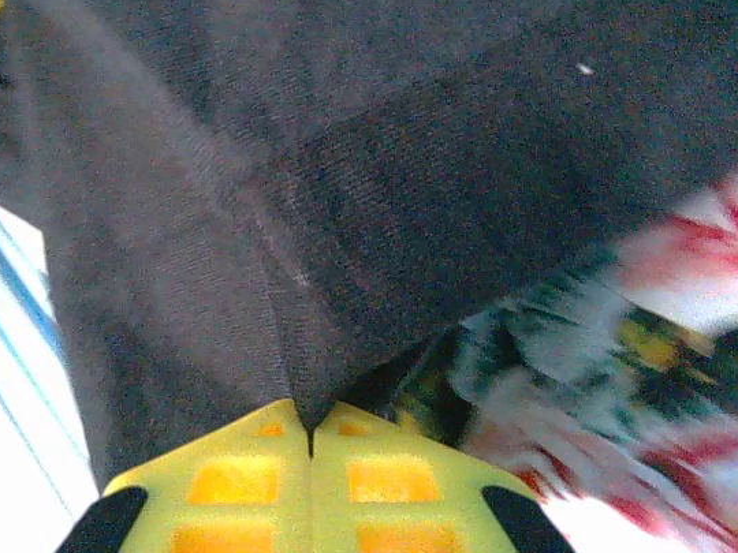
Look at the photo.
**Tell me how to nudge the arm so it's aiming right at the red-and-white graphic located at (630, 348). No need to be exact.**
right by 2 inches, then up by 1 inch

